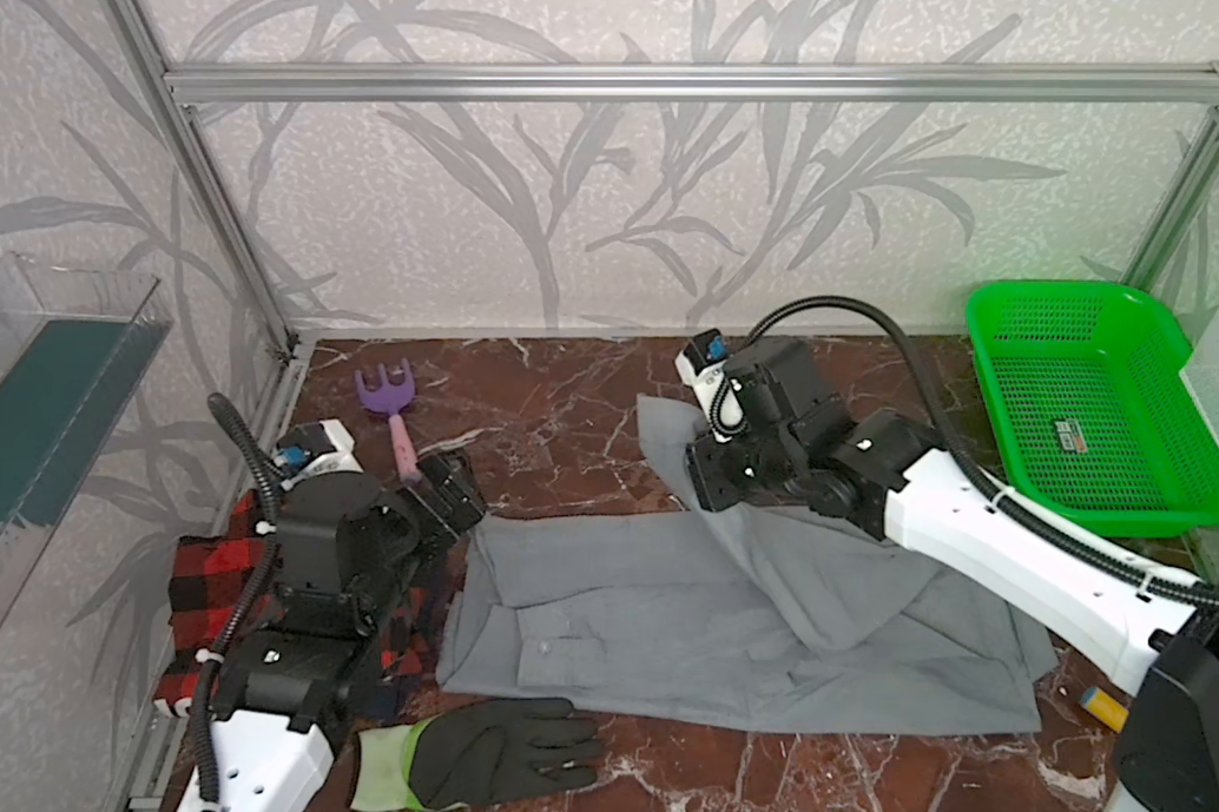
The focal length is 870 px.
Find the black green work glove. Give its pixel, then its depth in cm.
(515, 744), 85.8 cm
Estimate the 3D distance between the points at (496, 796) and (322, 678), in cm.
37.6
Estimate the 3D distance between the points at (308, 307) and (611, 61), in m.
0.581
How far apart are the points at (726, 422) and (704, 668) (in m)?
0.330
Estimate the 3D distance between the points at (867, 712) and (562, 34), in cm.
79.4
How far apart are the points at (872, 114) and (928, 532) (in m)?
0.644
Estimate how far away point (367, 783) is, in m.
0.850
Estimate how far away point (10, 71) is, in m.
0.771
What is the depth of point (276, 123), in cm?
102.7
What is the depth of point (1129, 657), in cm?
47.9
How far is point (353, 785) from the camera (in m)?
0.848
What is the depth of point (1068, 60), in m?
0.982
